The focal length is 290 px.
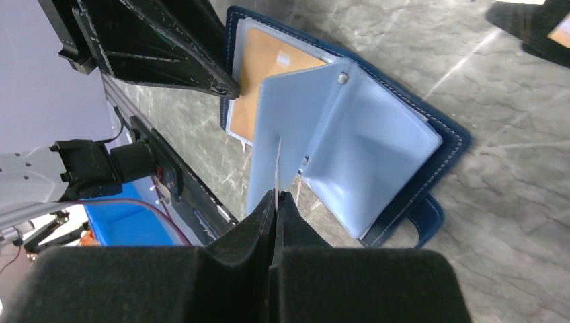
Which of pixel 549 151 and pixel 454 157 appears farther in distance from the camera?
pixel 454 157

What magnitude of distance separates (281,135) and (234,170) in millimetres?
175

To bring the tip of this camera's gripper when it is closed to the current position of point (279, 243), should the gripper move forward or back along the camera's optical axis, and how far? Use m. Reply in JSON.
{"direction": "back", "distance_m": 0.068}

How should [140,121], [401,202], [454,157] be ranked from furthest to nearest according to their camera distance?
[140,121] → [401,202] → [454,157]

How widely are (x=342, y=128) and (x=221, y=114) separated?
0.104 metres

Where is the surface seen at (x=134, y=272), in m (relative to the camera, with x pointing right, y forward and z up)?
(-0.017, 0.031, -0.012)

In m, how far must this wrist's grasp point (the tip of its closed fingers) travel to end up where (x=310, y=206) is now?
0.098

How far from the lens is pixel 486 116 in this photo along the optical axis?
0.129 m

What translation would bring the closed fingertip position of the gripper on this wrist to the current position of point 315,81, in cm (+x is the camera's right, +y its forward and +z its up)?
(1.9, 0.6, 6.1)

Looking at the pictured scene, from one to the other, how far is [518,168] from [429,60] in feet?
0.206

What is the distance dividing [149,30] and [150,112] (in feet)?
1.138

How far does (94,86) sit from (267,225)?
2.450ft

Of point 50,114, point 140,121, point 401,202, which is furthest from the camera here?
point 50,114

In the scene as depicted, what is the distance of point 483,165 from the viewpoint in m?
0.136

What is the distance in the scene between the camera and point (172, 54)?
181 mm

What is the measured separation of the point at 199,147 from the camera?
37.8cm

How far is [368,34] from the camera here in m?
0.159

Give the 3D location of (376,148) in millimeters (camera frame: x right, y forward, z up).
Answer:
(48, 165, 7)

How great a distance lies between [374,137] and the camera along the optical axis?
16.4 cm

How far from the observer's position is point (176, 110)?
40.0 centimetres

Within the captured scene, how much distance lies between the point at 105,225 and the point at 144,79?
0.572 m

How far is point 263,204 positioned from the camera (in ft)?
0.393

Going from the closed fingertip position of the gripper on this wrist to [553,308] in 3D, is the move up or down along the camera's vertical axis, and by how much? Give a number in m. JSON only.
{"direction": "down", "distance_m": 0.049}

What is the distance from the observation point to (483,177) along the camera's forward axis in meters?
0.138

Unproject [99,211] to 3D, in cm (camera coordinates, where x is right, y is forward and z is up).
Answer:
(-42.3, 64.2, -11.4)

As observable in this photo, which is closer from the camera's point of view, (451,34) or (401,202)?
(451,34)

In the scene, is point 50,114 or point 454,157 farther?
point 50,114
